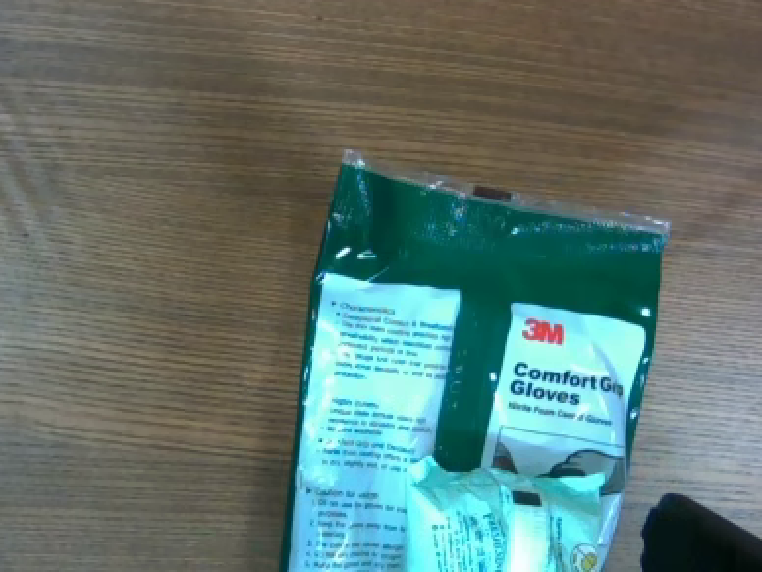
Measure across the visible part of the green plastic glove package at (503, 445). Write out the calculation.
Physical size ≈ 12.7 cm
Edge pixels: (302, 403), (627, 471)
Size in the image = √((627 − 302)² + (471 − 403)²) = 332 px
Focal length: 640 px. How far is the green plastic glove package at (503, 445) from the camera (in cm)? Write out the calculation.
Distance = focal length × physical size ÷ size in the image = 640 × 12.7 ÷ 332 = 24.5 cm
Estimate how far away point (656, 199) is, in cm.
26.6
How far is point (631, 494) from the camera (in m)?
0.258
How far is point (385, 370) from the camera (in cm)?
23.2
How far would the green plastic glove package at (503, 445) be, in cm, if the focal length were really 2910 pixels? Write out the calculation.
Distance = focal length × physical size ÷ size in the image = 2910 × 12.7 ÷ 332 = 111.3 cm
